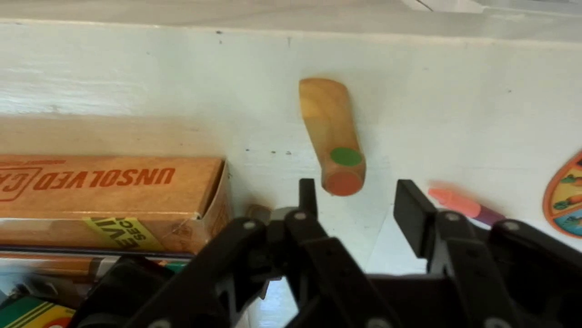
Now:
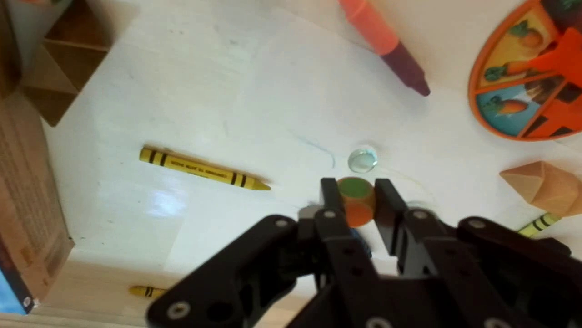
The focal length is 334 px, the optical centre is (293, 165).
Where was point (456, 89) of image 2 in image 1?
[535, 218]
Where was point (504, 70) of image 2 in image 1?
[568, 202]
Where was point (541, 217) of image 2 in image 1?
out of view
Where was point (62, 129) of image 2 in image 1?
hidden
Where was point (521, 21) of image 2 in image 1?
[567, 175]
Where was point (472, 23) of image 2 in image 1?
[530, 183]
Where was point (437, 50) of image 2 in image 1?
[510, 201]
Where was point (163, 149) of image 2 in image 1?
hidden
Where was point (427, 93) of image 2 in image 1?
hidden
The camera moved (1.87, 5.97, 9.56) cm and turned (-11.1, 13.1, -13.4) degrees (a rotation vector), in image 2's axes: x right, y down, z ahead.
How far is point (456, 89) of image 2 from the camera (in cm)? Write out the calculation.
Same point in image 1: (535, 218)
Lens distortion: small
Without the rotation = (535, 218) rotated by (11.1, -13.1, 13.4) degrees = (421, 190)
Parallax in y = 190 − 89 = 101 px
Pixels from centre = 190 − 165 = 25 px
Depth = (focal length × move down − pixels from centre × move ahead) ÷ parallax = (334 × 5.97 − 25 × 9.56) ÷ 101 = (1993.98 − 239) ÷ 101 = 1754.98 ÷ 101 = 17.4 cm
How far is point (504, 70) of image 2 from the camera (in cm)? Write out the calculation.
Same point in image 1: (568, 202)
Lens distortion: small
Without the rotation = (568, 202) rotated by (11.1, -13.1, 13.4) degrees = (450, 182)
Parallax in y = 182 − 70 = 112 px
Pixels from centre = 182 − 165 = 17 px
Depth = (focal length × move down − pixels from centre × move ahead) ÷ parallax = (334 × 5.97 − 17 × 9.56) ÷ 112 = (1993.98 − 162.52) ÷ 112 = 1831.46 ÷ 112 = 16.4 cm
